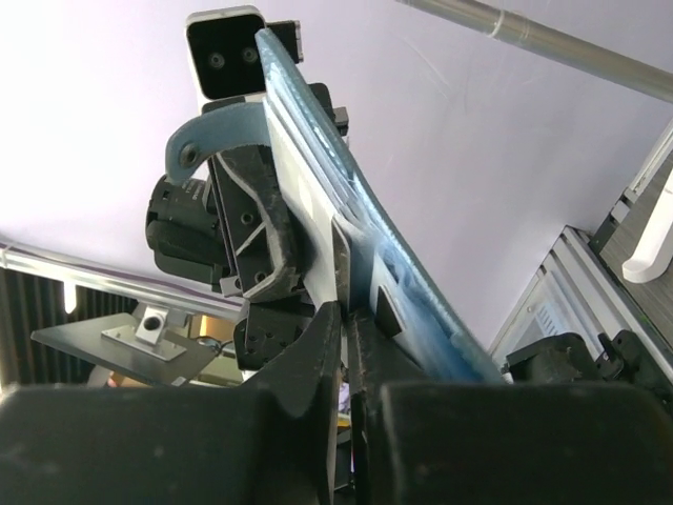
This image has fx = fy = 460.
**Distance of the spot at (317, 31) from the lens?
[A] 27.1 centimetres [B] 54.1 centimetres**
[B] 54.1 centimetres

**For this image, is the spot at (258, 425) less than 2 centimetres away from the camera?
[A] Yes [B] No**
[B] No

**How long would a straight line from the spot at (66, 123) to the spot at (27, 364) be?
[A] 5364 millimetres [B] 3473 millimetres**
[B] 3473 millimetres

